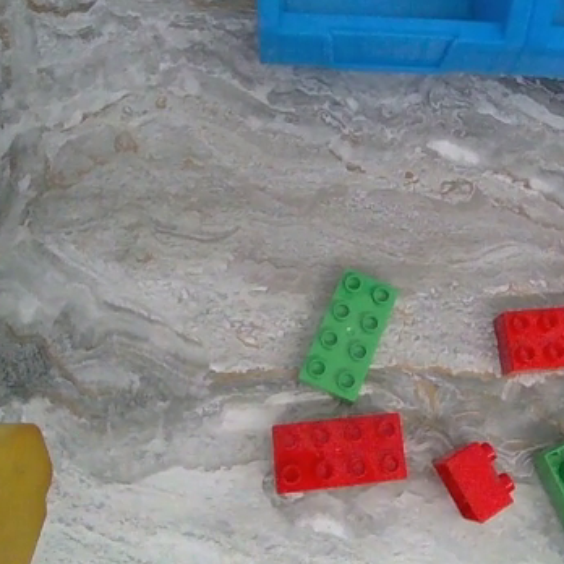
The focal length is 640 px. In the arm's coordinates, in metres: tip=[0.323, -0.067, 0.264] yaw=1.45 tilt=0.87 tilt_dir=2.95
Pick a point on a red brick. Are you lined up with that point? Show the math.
Red brick: at (339, 452)
Spot straight below the gripper: (316, 489)
Offset right in the image: about 0.011 m
Offset up in the image: about 0.016 m
Image right, in the arm's axes = (cos(yaw), sin(yaw)) = (cos(1.45), sin(1.45)) = (0.121, 0.993)
Image up, in the arm's axes = (-sin(yaw), cos(yaw)) = (-0.993, 0.121)
Move = offset right * image right + offset up * image up = 0.011 * (0.121, 0.993) + 0.016 * (-0.993, 0.121) = (-0.015, 0.013) m
Goal = tip + move = (0.323, -0.067) + (-0.015, 0.013) = (0.308, -0.054) m
Length of the move = sqrt((-0.015)^2 + 0.013^2) = 0.01985 m
Lined up (within 0.02 m)? 0.01985 < 0.02, so yes
